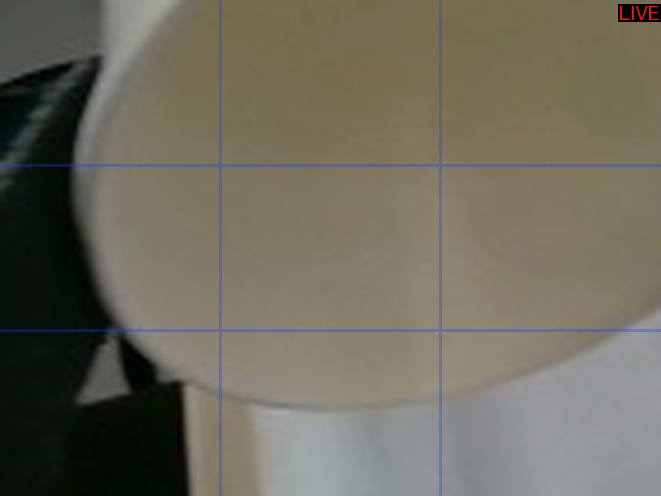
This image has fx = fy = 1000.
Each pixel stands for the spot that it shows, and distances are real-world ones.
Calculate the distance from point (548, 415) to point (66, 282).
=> 171 millimetres
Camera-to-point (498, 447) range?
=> 234 millimetres
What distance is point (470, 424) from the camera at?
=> 241 millimetres
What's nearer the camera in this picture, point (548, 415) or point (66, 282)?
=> Point (66, 282)
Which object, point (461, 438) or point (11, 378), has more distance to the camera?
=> Point (461, 438)
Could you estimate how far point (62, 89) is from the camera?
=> 99 millimetres
